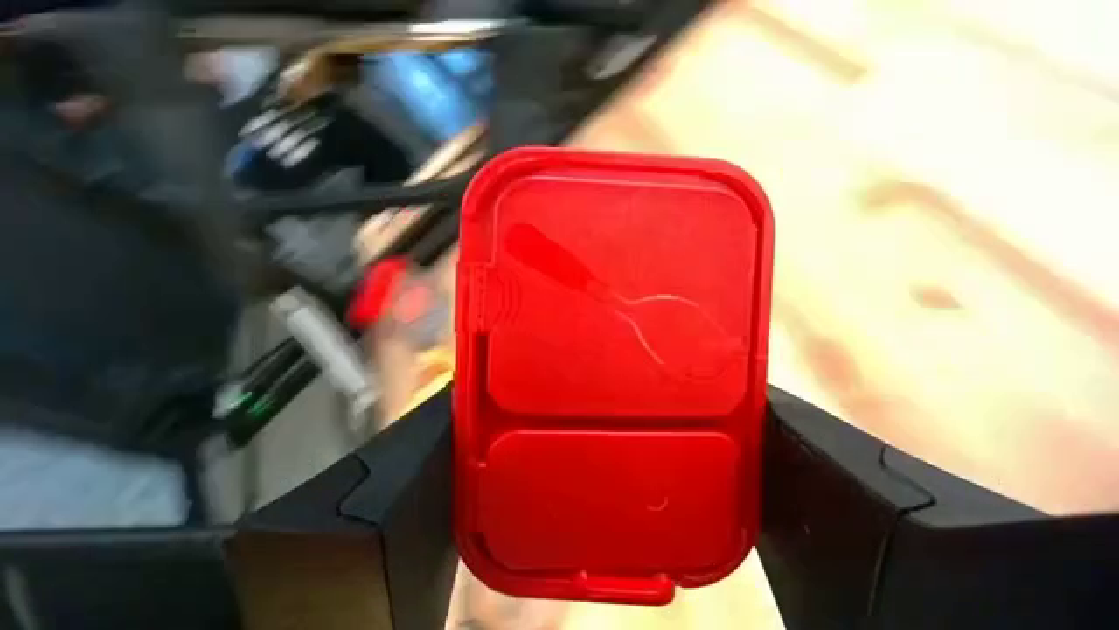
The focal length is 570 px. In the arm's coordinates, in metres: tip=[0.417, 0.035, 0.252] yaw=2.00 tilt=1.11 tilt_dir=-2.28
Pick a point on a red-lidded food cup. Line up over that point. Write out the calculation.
Red-lidded food cup: pixel (611, 394)
Going straight down, the gripper lands at: (612, 408)
Error right in the image ≈ 0.014 m
Error up in the image ≈ -0.008 m (measured parallel to the ground, though from here the point appears above the landing spot)
Image right, in the arm's axes = (cos(yaw), sin(yaw)) = (cos(2.00), sin(2.00)) = (-0.416, 0.909)
Image up, in the arm's axes = (-sin(yaw), cos(yaw)) = (-0.909, -0.416)
Move = error right × image right + error up × image up = 0.014 × (-0.416, 0.909) + (-0.008) × (-0.909, -0.416) = (0.001, 0.016) m
New position = tip + move = (0.417, 0.035) + (0.001, 0.016) = (0.418, 0.051) m
Distance to move = √(0.001² + 0.016²) = 0.016 m
Lined up before the move (within 0.02 m)? 0.016 < 0.02, so yes
